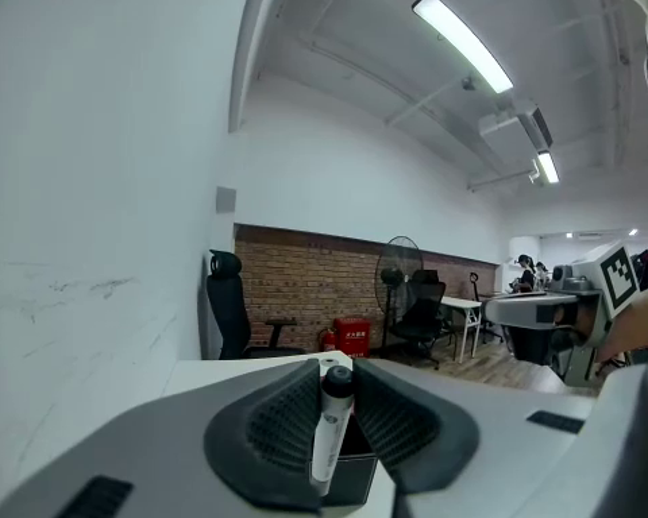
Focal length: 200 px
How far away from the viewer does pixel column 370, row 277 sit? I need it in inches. 89.8 in.
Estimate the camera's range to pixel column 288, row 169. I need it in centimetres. 176.8 cm.
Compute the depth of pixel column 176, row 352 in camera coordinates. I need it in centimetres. 53.2 cm.
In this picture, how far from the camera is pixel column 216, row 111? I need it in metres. 0.778 m.
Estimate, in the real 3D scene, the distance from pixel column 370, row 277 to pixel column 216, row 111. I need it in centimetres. 203.7 cm.
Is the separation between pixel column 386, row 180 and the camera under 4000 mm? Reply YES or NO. YES.
